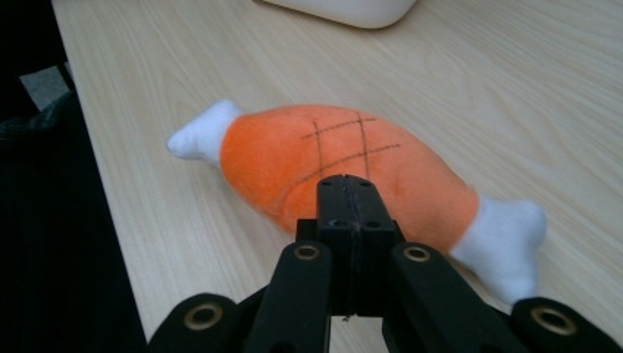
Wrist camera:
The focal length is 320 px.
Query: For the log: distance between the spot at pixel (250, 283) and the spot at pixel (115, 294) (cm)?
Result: Straight line: 13.6 cm.
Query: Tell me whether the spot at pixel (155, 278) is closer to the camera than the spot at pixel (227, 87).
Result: yes
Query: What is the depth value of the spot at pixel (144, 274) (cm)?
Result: Estimated at 17.3 cm.
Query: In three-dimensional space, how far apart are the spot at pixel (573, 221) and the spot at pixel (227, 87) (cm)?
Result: 23.6 cm
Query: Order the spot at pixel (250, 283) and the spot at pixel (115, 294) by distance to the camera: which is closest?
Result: The spot at pixel (250, 283).
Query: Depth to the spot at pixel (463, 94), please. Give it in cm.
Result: The camera is 22.0 cm from the spot at pixel (463, 94).
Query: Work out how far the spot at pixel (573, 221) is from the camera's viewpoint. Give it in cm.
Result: Close to 16.8 cm.
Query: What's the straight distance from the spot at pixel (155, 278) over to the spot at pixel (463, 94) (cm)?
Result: Estimated: 22.5 cm.
